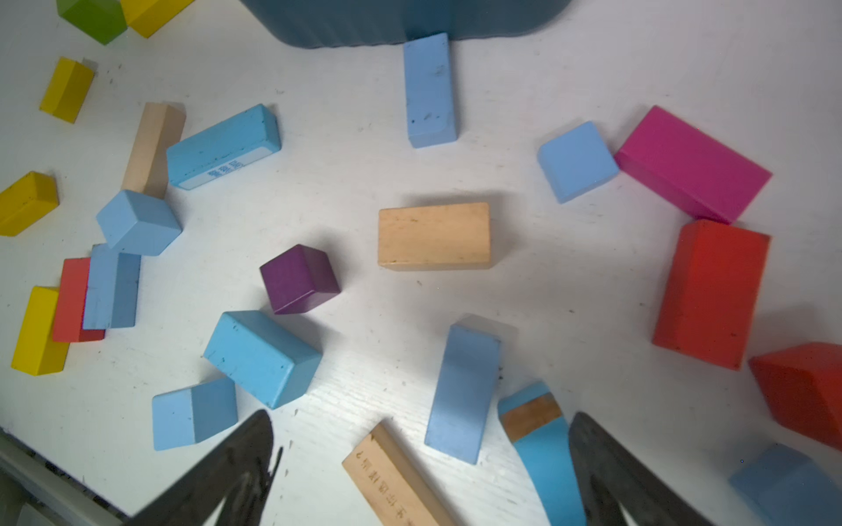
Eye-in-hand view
Query: To close up the packing gap between the gripper and the notched blue block located at (x=540, y=446), which direction should the notched blue block located at (x=540, y=446) be pushed, as seen from the camera, left or right?
Result: Left
Query: To get farther from the notched blue block located at (x=540, y=446), which way should the gripper slide sideways in the camera's view, right or left?
Result: Left
